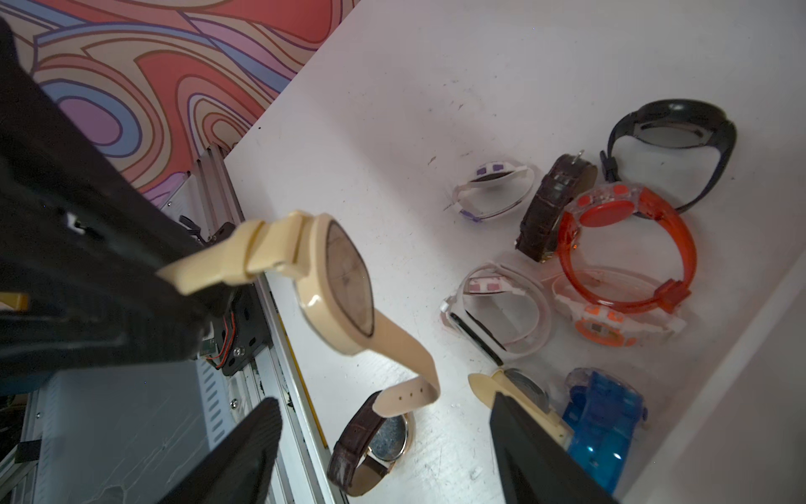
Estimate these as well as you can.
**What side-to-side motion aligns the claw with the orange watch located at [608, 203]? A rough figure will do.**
5 in to the right.

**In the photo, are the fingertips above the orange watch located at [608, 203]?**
No.

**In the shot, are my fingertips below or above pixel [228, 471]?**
Above.

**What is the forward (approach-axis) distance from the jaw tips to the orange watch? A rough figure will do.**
4 in.

